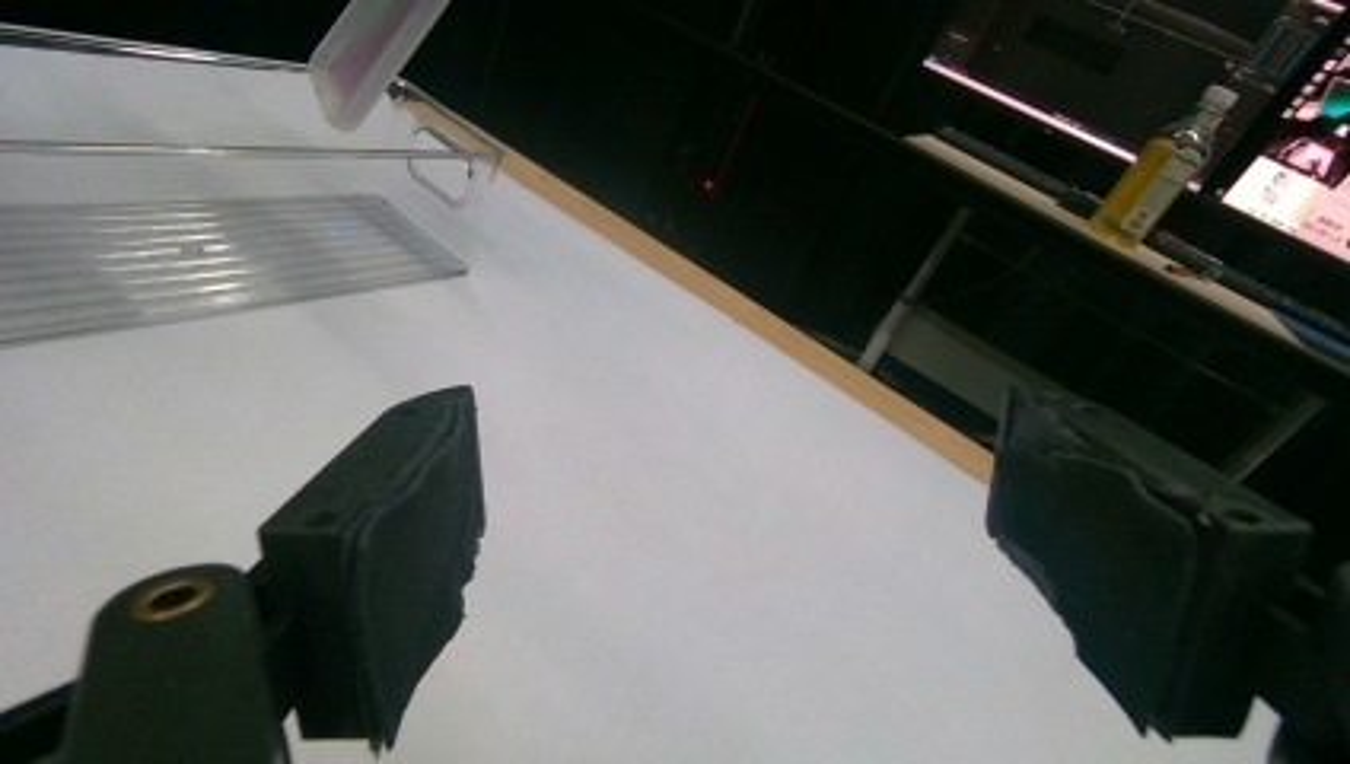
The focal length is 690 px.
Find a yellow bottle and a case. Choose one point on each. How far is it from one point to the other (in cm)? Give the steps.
Yellow bottle: at (1160, 173), depth ≈ 105.7 cm
Case: at (374, 39), depth ≈ 31.0 cm
Gap in the image plane ≈ 90.0 cm
Depth gap = 105.7 − 31.0 = 74.7 cm
Straight-line distance = √(gap in the image plane² + depth gap²) = √(90.0² + 74.7²) = 117.0 cm
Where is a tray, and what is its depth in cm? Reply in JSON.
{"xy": [192, 253], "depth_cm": 30.9}
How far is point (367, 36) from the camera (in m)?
0.314
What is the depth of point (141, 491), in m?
0.212
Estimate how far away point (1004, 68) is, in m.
1.426
